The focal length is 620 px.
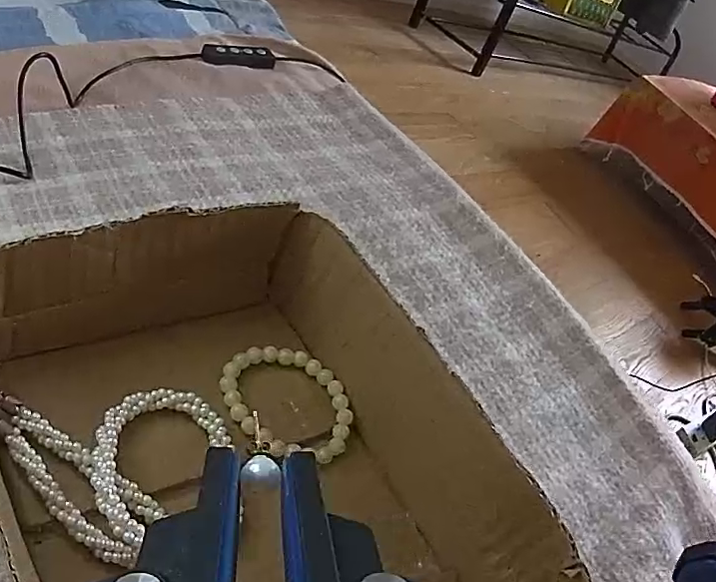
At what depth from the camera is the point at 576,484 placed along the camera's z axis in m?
0.318

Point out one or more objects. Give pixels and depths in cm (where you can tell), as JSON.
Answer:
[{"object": "twisted pearl necklace", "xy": [93, 471]}, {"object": "open cardboard box", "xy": [452, 381], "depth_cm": 24.6}, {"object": "cream bead bracelet", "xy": [293, 396]}, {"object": "pearl earring", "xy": [258, 476]}]

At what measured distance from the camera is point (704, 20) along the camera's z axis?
241.3 cm

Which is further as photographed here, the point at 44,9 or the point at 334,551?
the point at 44,9

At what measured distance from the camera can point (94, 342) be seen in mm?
256

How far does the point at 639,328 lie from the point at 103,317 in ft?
3.569

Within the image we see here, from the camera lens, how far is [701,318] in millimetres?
1212

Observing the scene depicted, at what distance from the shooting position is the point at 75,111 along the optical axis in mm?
383

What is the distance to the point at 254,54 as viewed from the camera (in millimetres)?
526

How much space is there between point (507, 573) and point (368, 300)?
13.2 cm

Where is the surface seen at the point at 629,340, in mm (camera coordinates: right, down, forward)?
(510, 87, 1069)

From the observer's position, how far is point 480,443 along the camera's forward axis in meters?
0.238

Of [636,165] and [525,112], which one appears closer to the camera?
[636,165]

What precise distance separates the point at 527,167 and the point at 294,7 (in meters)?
0.827

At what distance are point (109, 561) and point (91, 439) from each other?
0.052m

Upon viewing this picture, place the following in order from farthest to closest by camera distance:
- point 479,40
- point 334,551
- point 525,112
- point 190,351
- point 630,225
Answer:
point 479,40 > point 525,112 > point 630,225 > point 190,351 > point 334,551

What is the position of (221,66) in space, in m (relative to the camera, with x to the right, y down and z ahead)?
(-0.114, -0.197, 0.502)

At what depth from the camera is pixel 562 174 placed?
1.463m
